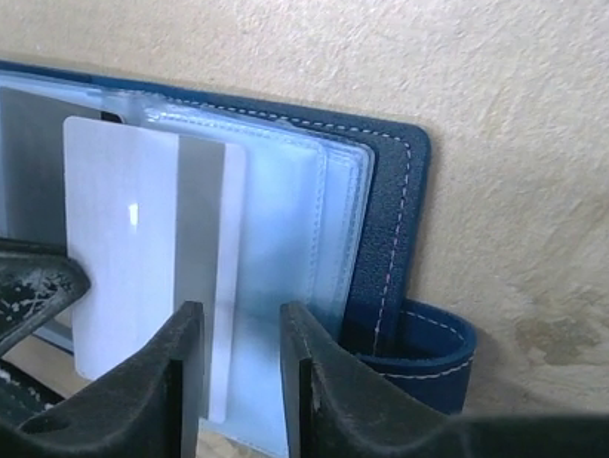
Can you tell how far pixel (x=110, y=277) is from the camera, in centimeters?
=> 16.9
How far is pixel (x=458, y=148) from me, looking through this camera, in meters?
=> 0.127
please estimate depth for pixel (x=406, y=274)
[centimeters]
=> 13.7
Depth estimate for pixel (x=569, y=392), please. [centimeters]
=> 12.9
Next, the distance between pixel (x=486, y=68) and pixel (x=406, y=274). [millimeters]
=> 47
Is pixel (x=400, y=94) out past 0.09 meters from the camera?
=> yes
